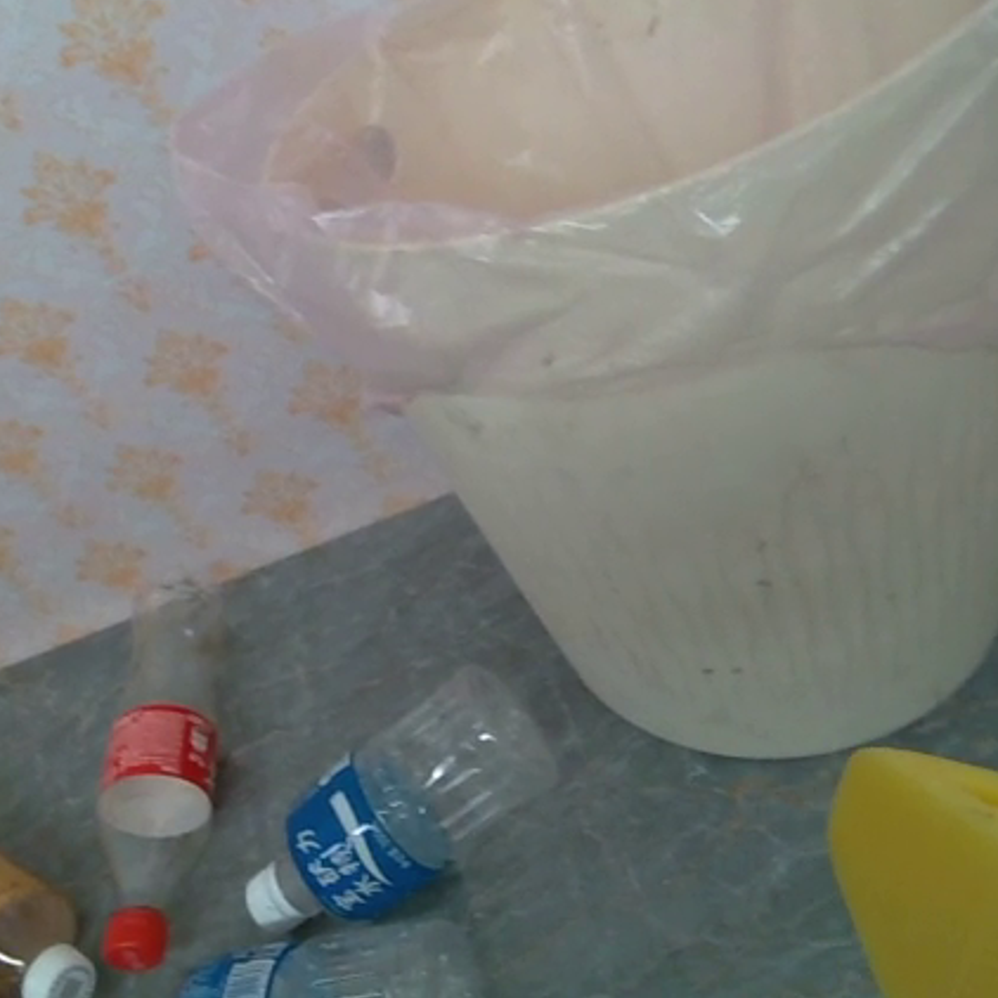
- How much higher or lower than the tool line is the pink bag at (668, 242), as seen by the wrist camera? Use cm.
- 1.9 centimetres up
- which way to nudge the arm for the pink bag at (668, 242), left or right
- right
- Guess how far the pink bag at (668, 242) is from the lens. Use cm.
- 22.3 centimetres
